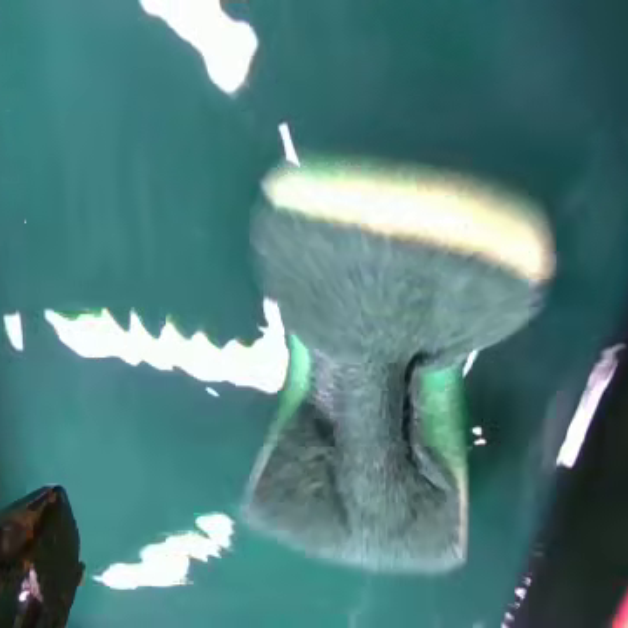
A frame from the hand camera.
**Question:** Side of the bin @ (x=67, y=192) with respect to the end effector: left or right?
**Answer:** left

**Question:** depth from camera for the sponge @ (x=396, y=332)
Roughly is fine. Spell it out.
**Answer:** ten centimetres

**Question:** Along the gripper's pointing direction, how far is the fingertip plane from the bin @ (x=67, y=192)? Roughly is fine. Spell it out.
**Answer:** six centimetres

**Question:** Given the wrist camera frame, should the end effector be moved up or down to point directly at the sponge @ (x=396, y=332)?
**Answer:** up

